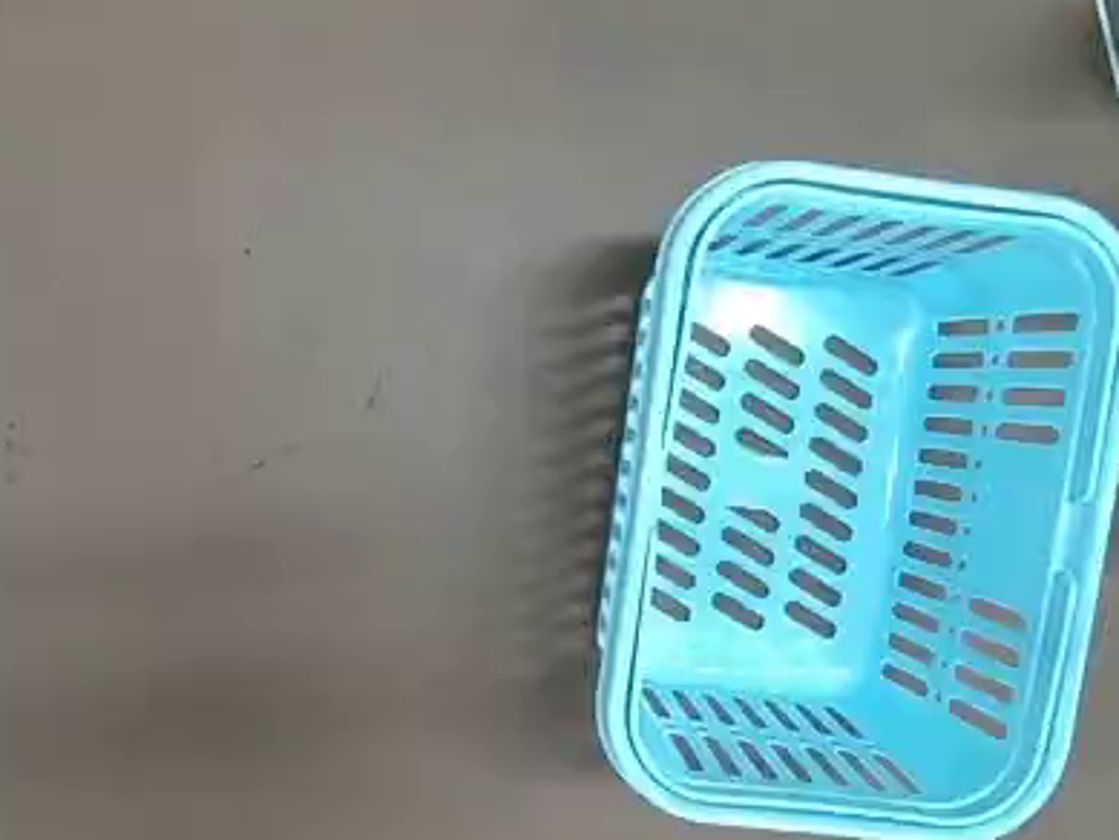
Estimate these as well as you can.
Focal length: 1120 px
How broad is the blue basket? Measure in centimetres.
20.1
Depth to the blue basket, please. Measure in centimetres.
59.6
